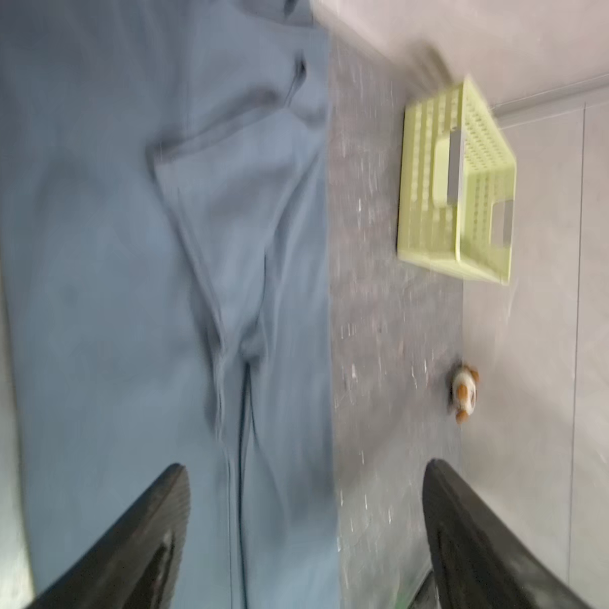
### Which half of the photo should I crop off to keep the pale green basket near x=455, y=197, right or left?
left

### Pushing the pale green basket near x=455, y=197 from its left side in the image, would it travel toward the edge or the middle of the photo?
the edge

